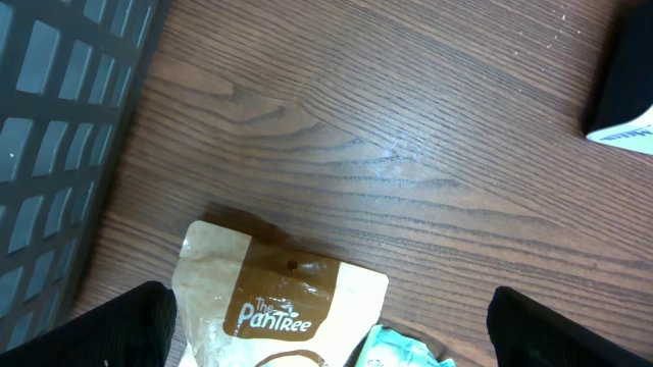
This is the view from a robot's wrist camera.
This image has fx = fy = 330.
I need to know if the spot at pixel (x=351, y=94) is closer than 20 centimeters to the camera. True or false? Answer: False.
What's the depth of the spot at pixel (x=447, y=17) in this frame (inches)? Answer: The camera is 9.7 inches from the spot at pixel (x=447, y=17).
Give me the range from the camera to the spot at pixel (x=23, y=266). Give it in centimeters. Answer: That's 15.8 centimeters.
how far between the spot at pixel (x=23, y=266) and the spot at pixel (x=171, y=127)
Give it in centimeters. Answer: Looks like 12.1 centimeters.
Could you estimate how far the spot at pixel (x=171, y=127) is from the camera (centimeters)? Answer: The spot at pixel (x=171, y=127) sits about 24.3 centimeters away.
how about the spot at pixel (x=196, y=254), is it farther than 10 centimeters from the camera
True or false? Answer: True.
